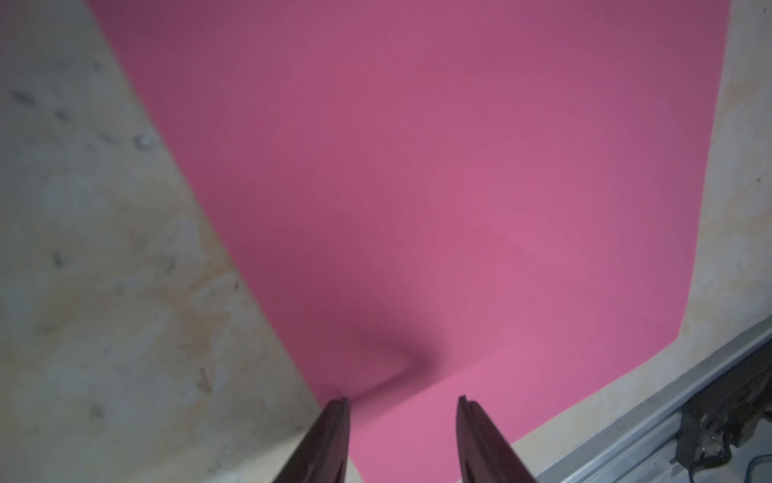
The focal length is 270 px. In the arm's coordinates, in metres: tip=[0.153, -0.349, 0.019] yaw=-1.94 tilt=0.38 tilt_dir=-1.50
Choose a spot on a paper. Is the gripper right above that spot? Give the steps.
Paper: at (443, 165)
Where the gripper would land: (387, 392)
Gap right in the image ≈ 0.017 m
Gap up in the image ≈ 0.075 m
Image right, in the arm's axes = (cos(yaw), sin(yaw)) = (cos(-1.94), sin(-1.94)) = (-0.361, -0.933)
Image up, in the arm's axes = (-sin(yaw), cos(yaw)) = (0.933, -0.361)
Move = gap right * image right + gap up * image up = 0.017 * (-0.361, -0.933) + 0.075 * (0.933, -0.361) = (0.064, -0.043) m
Target = tip + move = (0.153, -0.349) + (0.064, -0.043) = (0.217, -0.392) m
Distance to move = sqrt(0.064^2 + (-0.043)^2) = 0.077 m
Lined up (within 0.02 m)? 0.077 >= 0.02, so no
